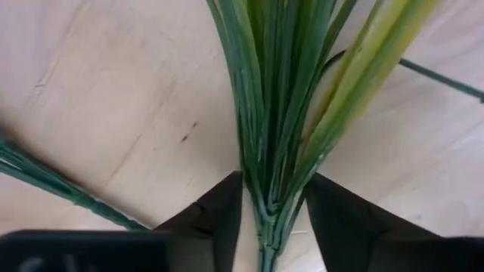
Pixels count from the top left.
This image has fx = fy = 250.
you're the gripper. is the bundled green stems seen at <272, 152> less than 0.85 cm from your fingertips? No
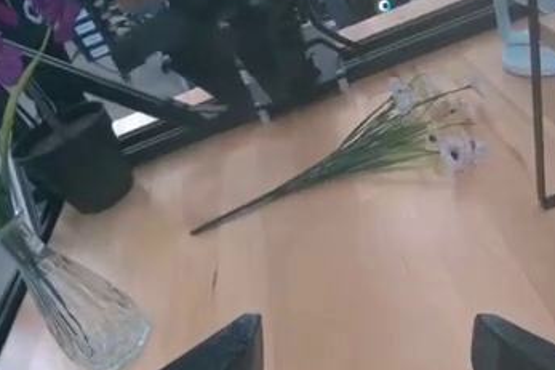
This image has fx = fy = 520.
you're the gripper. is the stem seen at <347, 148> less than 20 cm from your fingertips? No
